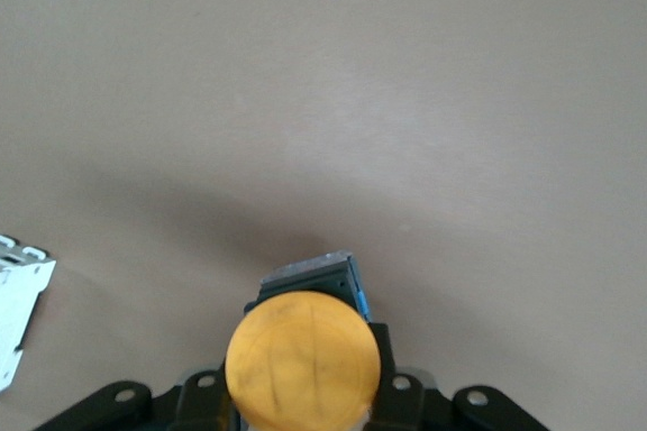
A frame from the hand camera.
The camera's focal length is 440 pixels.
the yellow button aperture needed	0.040 metres
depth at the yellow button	0.113 metres
